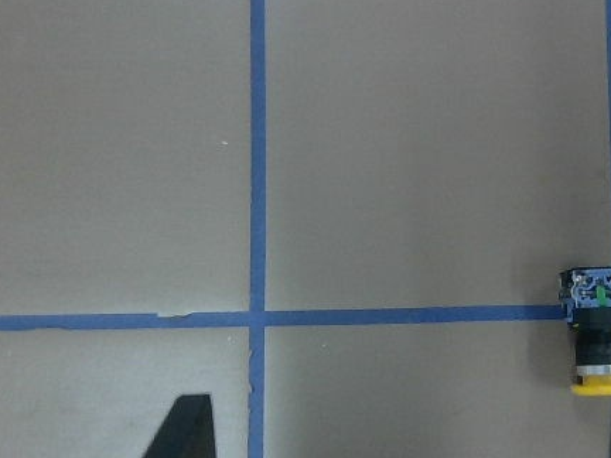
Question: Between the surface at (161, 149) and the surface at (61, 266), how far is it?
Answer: 10.0 centimetres

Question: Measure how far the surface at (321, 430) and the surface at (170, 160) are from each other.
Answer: 20.1 centimetres

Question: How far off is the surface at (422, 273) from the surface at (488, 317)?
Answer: 5.2 centimetres

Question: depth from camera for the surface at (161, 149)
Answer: 44.6 centimetres

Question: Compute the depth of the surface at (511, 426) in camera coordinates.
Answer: 41.4 centimetres

